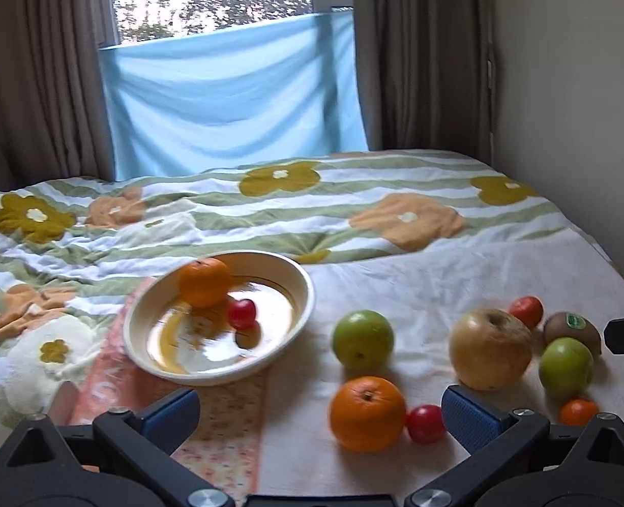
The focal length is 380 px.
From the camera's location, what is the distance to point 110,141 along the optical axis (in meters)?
1.492

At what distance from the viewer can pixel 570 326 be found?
0.955 ft

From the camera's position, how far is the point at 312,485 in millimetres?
232

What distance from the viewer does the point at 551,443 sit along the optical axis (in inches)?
3.03

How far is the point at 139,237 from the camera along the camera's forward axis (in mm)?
1022

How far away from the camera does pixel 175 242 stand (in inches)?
38.25

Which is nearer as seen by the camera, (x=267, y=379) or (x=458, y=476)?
(x=458, y=476)

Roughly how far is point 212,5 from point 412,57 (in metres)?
0.863

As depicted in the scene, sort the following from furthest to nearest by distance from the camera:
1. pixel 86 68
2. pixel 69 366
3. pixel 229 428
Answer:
1. pixel 86 68
2. pixel 69 366
3. pixel 229 428

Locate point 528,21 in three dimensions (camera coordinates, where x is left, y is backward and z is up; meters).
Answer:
(-0.748, -1.000, 0.863)

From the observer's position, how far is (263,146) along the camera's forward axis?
1.646m

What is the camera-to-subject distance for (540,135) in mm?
1128

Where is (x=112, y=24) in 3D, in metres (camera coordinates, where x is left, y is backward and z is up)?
(0.862, -1.267, 1.038)

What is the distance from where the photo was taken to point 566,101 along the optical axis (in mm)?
948

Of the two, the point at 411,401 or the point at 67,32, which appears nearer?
the point at 411,401

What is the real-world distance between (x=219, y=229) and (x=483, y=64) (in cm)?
122.8

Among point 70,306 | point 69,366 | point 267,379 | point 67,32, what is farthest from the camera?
point 67,32

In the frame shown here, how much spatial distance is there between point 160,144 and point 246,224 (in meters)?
0.879

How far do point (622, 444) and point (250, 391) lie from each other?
29.4 cm

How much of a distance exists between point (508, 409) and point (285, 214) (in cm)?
82.8

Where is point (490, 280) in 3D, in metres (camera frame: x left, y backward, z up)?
(-0.211, -0.414, -0.027)

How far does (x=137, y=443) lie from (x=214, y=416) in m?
0.238

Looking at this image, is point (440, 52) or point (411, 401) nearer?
point (411, 401)
